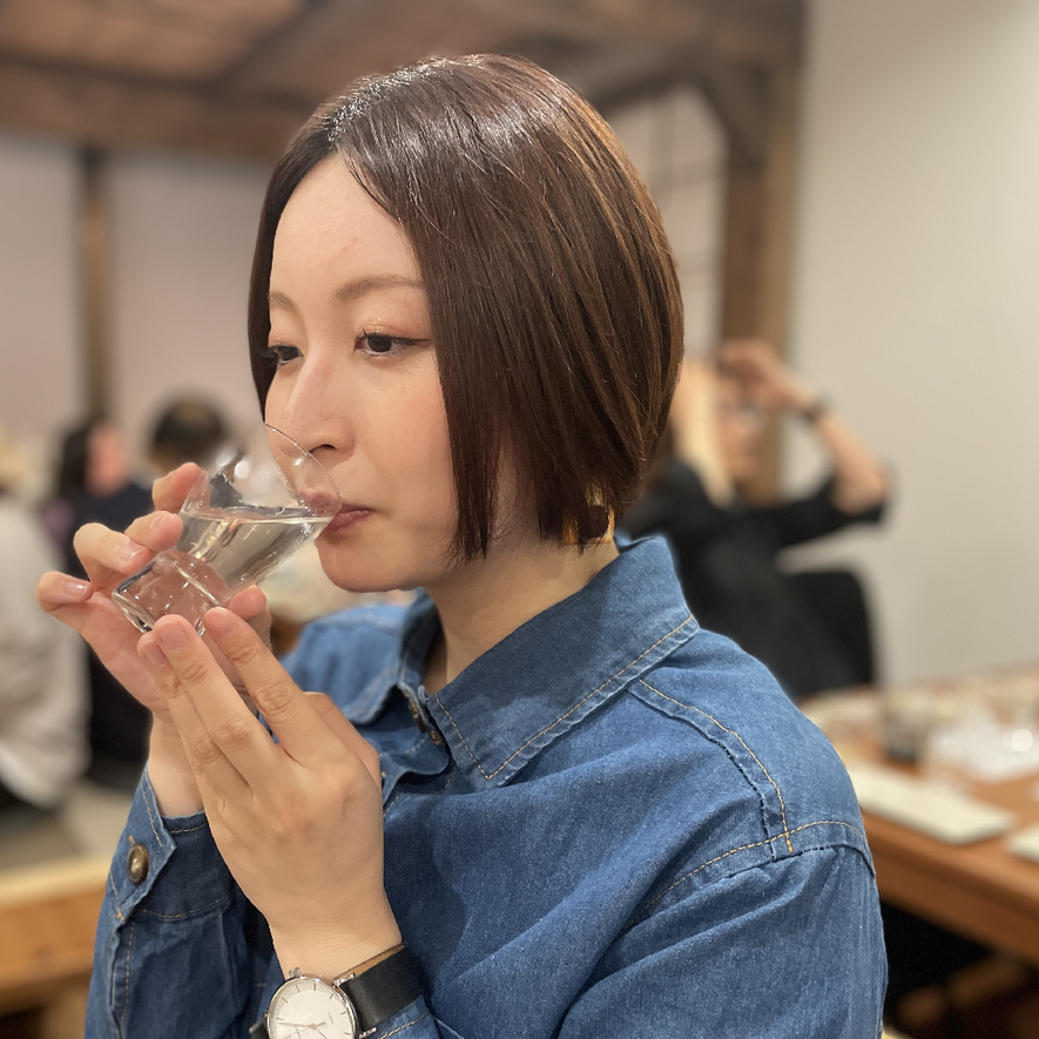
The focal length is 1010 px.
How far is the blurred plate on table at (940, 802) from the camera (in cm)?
167.6
